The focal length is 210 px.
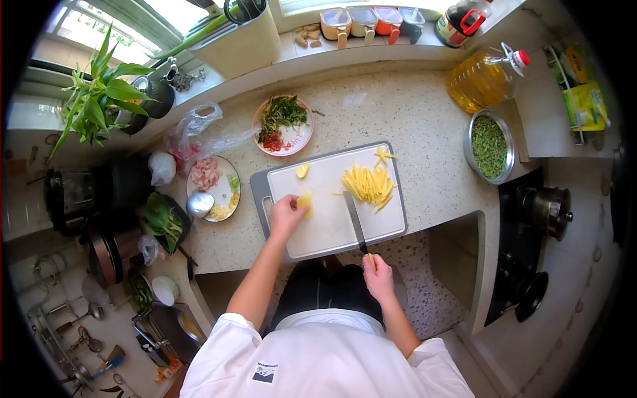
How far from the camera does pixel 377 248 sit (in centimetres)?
137.8

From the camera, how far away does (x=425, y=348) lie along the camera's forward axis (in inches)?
11.95

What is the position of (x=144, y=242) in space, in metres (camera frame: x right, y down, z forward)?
(-0.601, 0.171, 0.534)

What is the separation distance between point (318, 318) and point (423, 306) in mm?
1419

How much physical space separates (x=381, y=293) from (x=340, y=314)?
177mm

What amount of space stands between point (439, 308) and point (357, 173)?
5.707ft

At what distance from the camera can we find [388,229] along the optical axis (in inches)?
23.11

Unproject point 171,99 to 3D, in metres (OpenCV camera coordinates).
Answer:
(-0.414, -0.276, 0.446)

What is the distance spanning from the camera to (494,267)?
594 mm

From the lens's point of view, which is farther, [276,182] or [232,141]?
[276,182]

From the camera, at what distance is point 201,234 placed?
25.11 inches

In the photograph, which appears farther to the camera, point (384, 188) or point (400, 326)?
point (384, 188)

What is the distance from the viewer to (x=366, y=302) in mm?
620

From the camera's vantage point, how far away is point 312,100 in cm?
57.2

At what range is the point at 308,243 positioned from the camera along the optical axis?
606 mm

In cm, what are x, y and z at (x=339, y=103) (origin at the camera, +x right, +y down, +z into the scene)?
(7.9, -27.1, 56.8)

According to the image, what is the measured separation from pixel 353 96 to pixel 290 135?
0.749 feet

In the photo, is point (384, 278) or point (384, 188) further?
point (384, 188)

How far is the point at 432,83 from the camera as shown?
54.1 cm

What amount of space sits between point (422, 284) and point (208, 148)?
173.9 cm

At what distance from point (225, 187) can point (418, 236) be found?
133.3cm

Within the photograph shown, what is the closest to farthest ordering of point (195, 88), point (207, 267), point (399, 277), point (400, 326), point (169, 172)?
point (400, 326)
point (195, 88)
point (169, 172)
point (207, 267)
point (399, 277)

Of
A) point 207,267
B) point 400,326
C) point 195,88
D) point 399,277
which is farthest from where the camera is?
point 399,277
